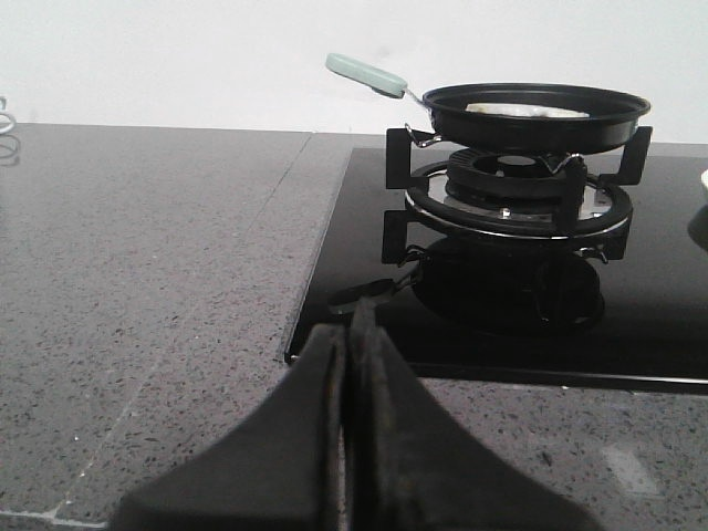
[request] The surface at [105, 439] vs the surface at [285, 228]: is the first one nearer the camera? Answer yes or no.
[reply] Yes
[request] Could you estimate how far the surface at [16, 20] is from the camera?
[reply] Approximately 68.3 centimeters
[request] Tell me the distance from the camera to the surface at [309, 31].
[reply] Approximately 66.8 centimeters
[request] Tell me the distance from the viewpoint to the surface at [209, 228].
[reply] Approximately 40.9 centimeters
